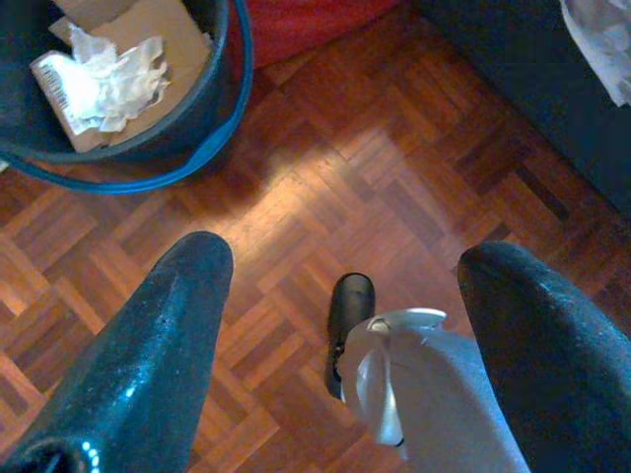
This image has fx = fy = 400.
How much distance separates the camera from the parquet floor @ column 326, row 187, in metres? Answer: about 0.651 metres
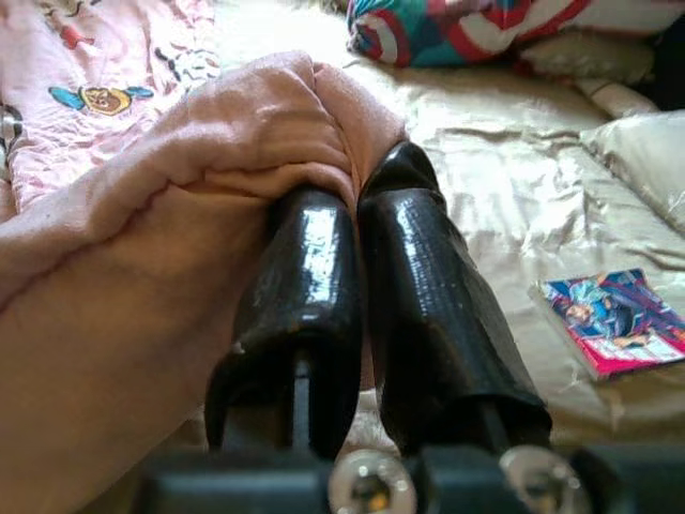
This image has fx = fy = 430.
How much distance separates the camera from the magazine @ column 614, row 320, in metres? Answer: about 0.667 metres
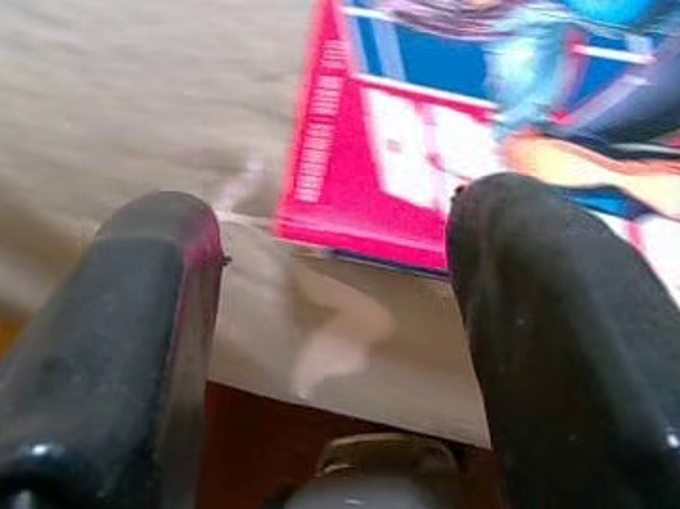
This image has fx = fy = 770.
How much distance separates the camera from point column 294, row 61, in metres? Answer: about 0.242 metres
